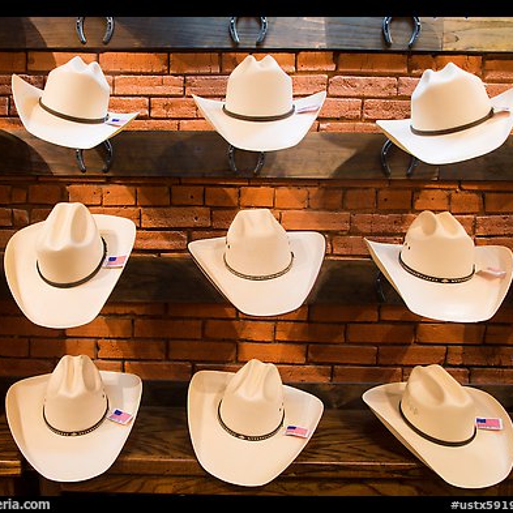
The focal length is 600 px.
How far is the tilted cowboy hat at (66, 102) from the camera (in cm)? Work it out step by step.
Opposite edges: (16, 112), (138, 113)
Actual size ≈ 35.9 cm
Size in the image = √((138 - 16)² + (113 - 112)²) = 122 px
Distance = focal length · actual size / size in the image = 600 · 35.9 / 122 = 176.6 cm
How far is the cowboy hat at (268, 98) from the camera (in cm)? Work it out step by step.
Opposite edges: (193, 99), (326, 93)
Actual size ≈ 39.0 cm
Size in the image = √((326 - 193)² + (99 - 93)²) = 133 px
Distance = focal length · actual size / size in the image = 600 · 39.0 / 133 = 175.9 cm
